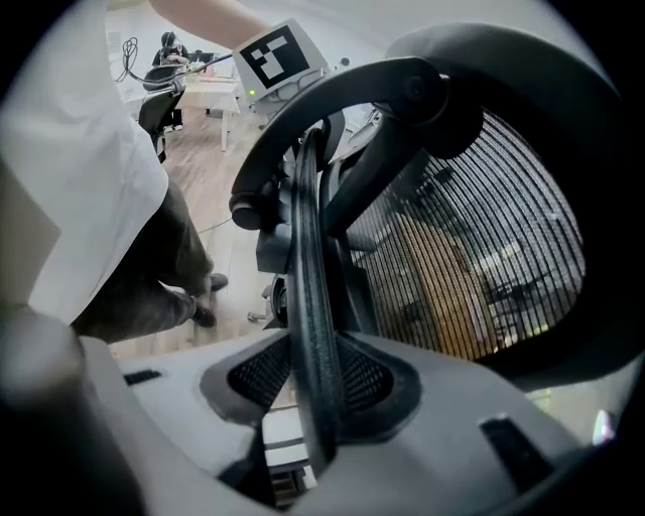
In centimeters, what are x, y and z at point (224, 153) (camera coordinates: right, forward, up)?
(-111.3, 145.9, 126.0)

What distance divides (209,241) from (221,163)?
1.025 m

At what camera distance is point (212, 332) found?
778mm

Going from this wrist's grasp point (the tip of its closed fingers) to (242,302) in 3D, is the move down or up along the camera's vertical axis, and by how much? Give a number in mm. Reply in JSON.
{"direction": "down", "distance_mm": 249}

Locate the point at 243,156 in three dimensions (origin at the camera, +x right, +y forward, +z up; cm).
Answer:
(-89.0, 155.2, 123.6)

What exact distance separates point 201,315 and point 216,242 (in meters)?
0.550

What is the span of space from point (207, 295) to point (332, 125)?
110.1 centimetres

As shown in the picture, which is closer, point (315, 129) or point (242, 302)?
point (315, 129)

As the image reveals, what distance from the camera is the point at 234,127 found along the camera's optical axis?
1806 millimetres

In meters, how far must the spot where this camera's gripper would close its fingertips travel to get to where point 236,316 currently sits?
0.984

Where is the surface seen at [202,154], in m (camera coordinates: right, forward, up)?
(-1.336, 1.321, 1.207)

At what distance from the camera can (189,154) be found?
1.253 m

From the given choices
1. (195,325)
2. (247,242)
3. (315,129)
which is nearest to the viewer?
(315,129)

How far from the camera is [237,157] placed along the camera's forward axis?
4.946 feet

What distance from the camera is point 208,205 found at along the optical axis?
1.118 meters

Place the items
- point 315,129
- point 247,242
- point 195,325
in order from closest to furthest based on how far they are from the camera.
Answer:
point 315,129 < point 195,325 < point 247,242

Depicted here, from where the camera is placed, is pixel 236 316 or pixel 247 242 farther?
pixel 247 242

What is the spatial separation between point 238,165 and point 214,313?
1549 mm

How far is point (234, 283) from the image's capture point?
96.5 centimetres

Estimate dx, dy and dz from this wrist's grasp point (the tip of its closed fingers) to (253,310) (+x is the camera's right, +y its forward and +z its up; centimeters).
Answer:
(-41.2, 83.5, -30.3)

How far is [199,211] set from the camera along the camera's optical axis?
3.484 feet

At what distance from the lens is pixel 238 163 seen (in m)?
1.468

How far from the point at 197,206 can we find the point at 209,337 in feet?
3.444

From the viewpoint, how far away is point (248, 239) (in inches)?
45.08

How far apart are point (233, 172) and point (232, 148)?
0.549 meters
